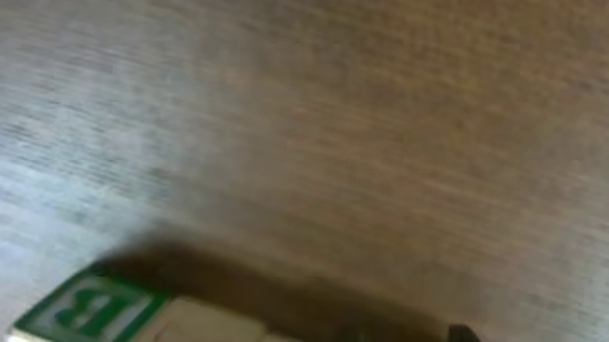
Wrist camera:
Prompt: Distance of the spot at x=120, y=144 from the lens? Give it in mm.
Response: 168 millimeters, roughly.

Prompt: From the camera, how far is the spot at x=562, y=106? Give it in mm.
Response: Maybe 121 millimeters.

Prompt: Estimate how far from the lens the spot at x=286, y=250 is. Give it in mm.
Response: Roughly 162 millimeters from the viewpoint.

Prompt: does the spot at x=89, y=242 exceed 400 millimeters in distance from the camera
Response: No.

